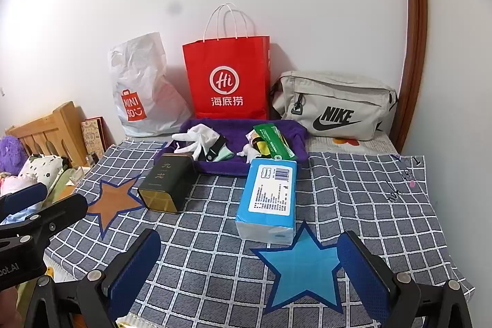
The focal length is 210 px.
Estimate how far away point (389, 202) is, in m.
0.369
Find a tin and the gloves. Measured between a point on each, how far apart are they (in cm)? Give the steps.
Tin: at (167, 184), depth ≈ 36.8 cm
Gloves: at (197, 136), depth ≈ 52.5 cm
Difference in the image plane ≈ 11.5 cm
Depth difference = 52.5 − 36.8 = 15.7 cm
Total distance = √(difference in the image plane² + depth difference²) = √(11.5² + 15.7²) = 19.5 cm
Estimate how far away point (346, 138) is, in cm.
57.8
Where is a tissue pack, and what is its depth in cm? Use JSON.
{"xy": [269, 198], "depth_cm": 34.0}
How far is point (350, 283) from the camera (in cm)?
25.9
